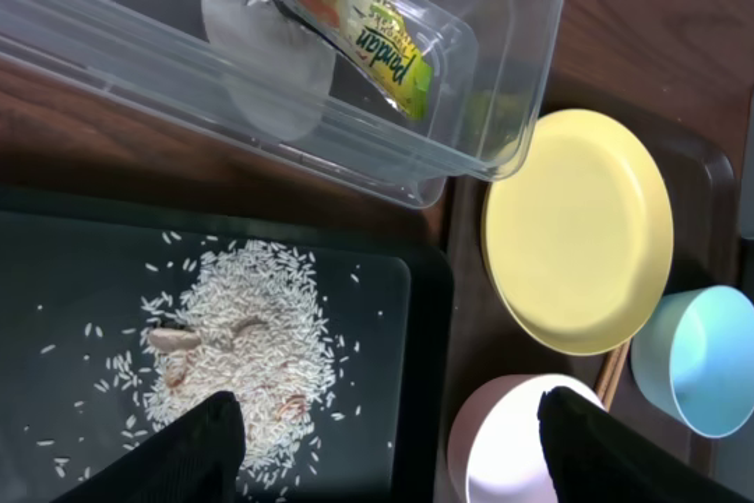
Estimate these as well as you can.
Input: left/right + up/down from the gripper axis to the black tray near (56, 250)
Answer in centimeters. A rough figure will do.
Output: Move 17 cm left and 3 cm down.
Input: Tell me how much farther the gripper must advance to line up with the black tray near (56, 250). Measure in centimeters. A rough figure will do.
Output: 14 cm.
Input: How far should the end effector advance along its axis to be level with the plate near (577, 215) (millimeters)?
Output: Roughly 268 mm.
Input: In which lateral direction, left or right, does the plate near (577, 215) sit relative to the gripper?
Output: right
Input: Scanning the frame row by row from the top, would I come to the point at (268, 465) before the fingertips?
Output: No.
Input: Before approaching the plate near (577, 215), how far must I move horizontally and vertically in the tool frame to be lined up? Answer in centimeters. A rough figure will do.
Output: It's 15 cm right and 6 cm down in the gripper's frame.
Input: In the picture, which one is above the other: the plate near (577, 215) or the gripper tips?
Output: The plate near (577, 215) appears above the gripper tips in the picture.
